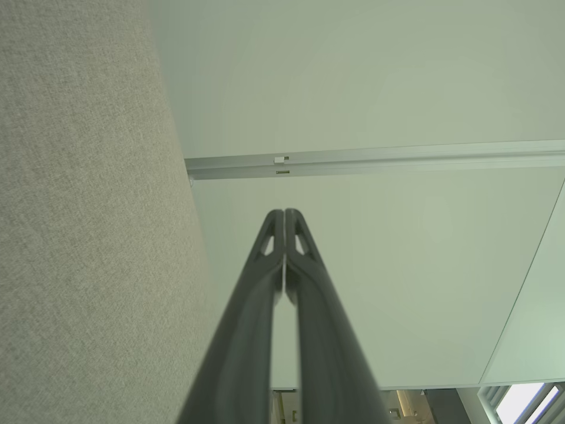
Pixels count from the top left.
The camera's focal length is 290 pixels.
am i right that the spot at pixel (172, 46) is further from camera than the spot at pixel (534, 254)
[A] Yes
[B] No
B
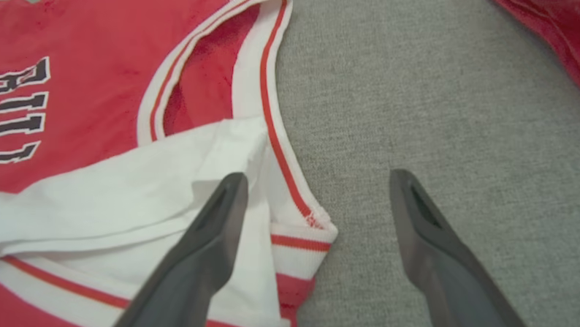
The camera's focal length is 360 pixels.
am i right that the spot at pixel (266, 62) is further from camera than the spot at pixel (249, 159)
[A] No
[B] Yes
B
